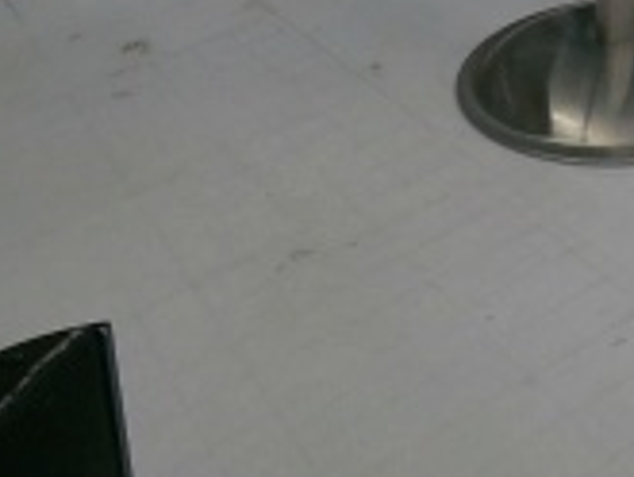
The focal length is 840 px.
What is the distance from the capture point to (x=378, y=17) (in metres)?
0.47

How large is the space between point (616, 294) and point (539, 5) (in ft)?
0.74

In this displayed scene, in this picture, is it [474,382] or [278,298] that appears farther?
[278,298]

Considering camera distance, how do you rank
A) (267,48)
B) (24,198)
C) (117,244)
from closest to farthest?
1. (117,244)
2. (24,198)
3. (267,48)

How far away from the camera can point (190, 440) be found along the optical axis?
266 millimetres

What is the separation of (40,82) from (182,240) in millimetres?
196

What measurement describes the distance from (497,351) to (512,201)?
80 mm

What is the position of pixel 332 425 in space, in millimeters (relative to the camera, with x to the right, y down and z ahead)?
(5, 58, 256)

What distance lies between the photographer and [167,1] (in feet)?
1.82

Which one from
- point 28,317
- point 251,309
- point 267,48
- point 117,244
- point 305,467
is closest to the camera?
point 305,467

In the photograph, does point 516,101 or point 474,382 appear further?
point 516,101

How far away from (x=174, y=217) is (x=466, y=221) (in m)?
0.12

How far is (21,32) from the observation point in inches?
22.19

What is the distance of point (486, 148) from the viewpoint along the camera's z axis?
1.161ft

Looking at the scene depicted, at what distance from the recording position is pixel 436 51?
43.0cm

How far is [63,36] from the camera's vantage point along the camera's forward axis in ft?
1.78

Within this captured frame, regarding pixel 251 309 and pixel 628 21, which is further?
pixel 628 21

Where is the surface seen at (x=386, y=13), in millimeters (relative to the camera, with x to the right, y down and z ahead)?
(40, -125, 478)

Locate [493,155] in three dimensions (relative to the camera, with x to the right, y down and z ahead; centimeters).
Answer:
(7.5, -3.5, 34.9)

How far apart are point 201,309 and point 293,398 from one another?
2.43 inches

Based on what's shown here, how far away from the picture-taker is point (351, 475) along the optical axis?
0.24 meters

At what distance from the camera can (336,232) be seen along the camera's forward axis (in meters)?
0.33

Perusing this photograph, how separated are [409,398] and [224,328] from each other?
7.8 cm
